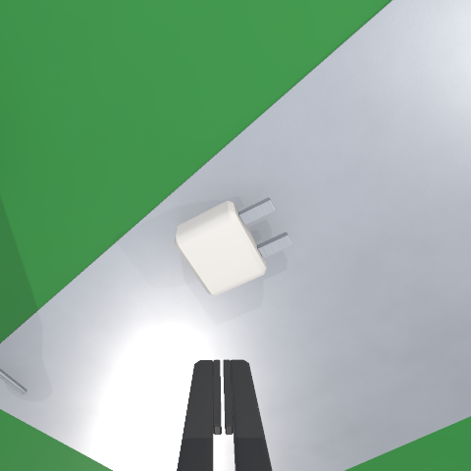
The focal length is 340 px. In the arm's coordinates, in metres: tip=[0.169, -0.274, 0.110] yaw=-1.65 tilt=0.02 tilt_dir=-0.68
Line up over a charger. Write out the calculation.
Charger: pixel (227, 245)
Where the gripper would land: (217, 259)
Error right in the image ≈ 0.005 m
Error up in the image ≈ 0.007 m
Image right, in the arm's axes = (cos(yaw), sin(yaw)) = (cos(-1.65), sin(-1.65)) = (-0.079, -0.997)
Image up, in the arm's axes = (-sin(yaw), cos(yaw)) = (0.997, -0.079)
Move = error right · image right + error up · image up = 0.005 · (-0.079, -0.997) + 0.007 · (0.997, -0.079) = (0.007, -0.006) m
New position = tip + move = (0.169, -0.274) + (0.007, -0.006) = (0.176, -0.280) m
Length of the move = √(0.007² + (-0.006)²) = 0.009 m
Lined up to begin with (within 0.02 m)? 0.009 < 0.02, so yes
